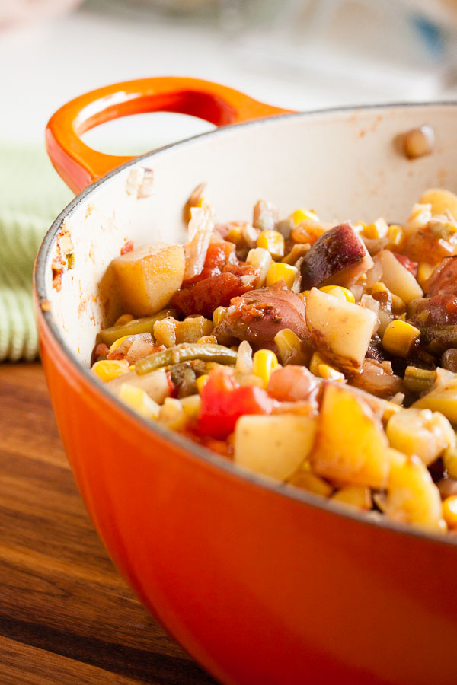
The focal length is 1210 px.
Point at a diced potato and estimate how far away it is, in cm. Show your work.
Location: (349, 441)
Edge pixels: (329, 383), (364, 485)
Apparent span = sqrt((364 - 329)**2 + (485 - 383)**2) = 108 px
Actual span ~ 2.9 cm
Depth = focal length * actual span / apparent span = 1210 * 2.9 / 108 = 32.5 cm
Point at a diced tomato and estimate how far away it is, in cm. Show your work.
Location: (210, 294)
Edge pixels: (172, 306), (255, 279)
Apparent span = sqrt((255 - 172)**2 + (306 - 279)**2) = 87 px
Actual span ~ 3.2 cm
Depth = focal length * actual span / apparent span = 1210 * 3.2 / 87 = 44.5 cm
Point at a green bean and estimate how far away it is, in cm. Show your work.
Location: (186, 356)
Edge pixels: (135, 364), (235, 352)
Apparent span = sqrt((235 - 135)**2 + (364 - 352)**2) = 101 px
Actual span ~ 3.3 cm
Depth = focal length * actual span / apparent span = 1210 * 3.3 / 101 = 39.5 cm
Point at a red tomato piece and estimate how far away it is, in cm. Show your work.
Location: (228, 403)
Edge pixels: (199, 415), (263, 390)
Apparent span = sqrt((263 - 199)**2 + (415 - 390)**2) = 69 px
Actual span ~ 2.0 cm
Depth = focal length * actual span / apparent span = 1210 * 2.0 / 69 = 35.1 cm
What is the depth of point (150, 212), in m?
0.468
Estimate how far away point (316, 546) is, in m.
0.290
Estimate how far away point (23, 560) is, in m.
0.416
